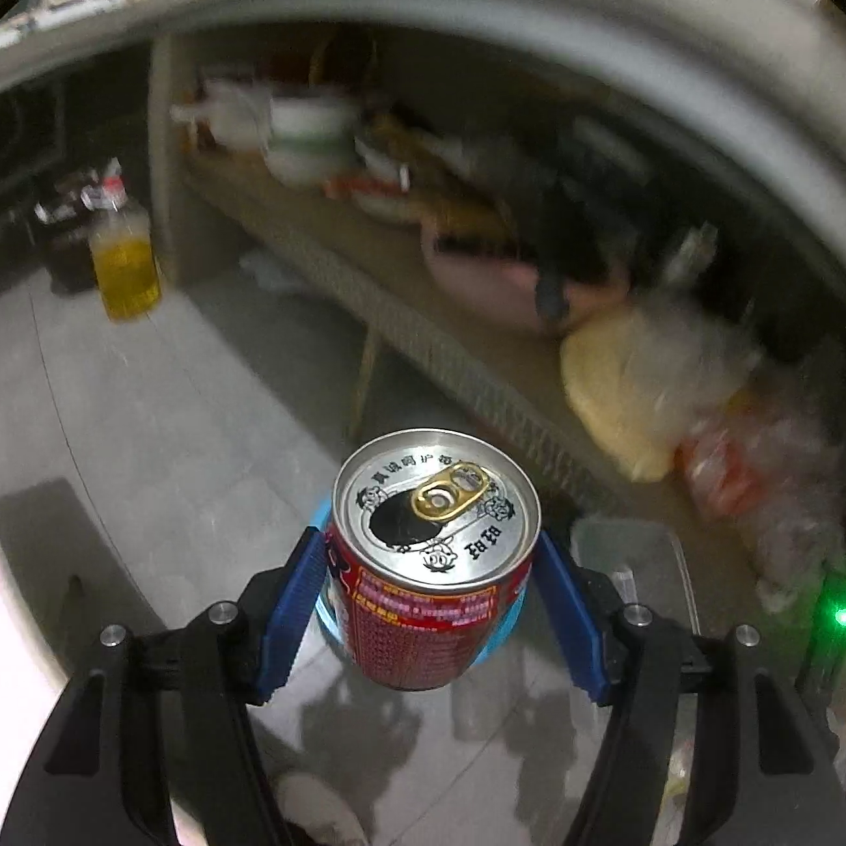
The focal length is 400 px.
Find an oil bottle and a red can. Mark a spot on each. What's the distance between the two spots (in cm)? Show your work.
Oil bottle: pixel (118, 242), depth ≈ 60.5 cm
Red can: pixel (433, 530), depth ≈ 10.5 cm
Difference in the image plane ≈ 81.2 cm
Depth difference = 60.5 − 10.5 = 50.0 cm
Straight-line distance = √(difference in the image plane² + depth difference²) = √(81.2² + 50.0²) = 95.4 cm
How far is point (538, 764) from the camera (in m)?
0.485
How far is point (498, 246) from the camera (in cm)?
31.5
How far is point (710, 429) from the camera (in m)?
0.311
